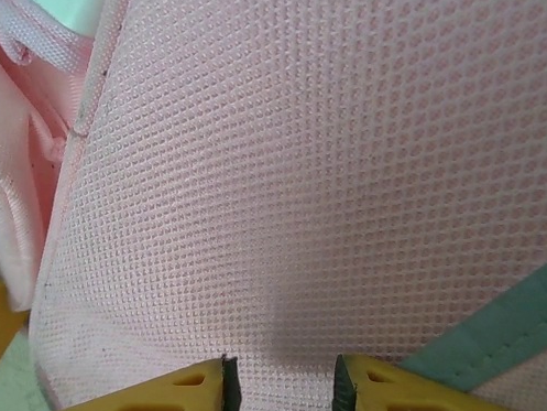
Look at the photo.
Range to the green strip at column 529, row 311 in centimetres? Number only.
6.8
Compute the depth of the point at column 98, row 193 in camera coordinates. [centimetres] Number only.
12.5
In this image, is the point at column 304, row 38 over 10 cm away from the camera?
no
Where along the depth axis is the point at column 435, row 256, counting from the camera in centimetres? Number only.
7.9
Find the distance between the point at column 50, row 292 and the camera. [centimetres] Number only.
15.4
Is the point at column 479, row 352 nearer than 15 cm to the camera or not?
yes
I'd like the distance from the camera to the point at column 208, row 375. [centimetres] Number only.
8.0
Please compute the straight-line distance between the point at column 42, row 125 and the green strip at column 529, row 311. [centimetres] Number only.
15.1
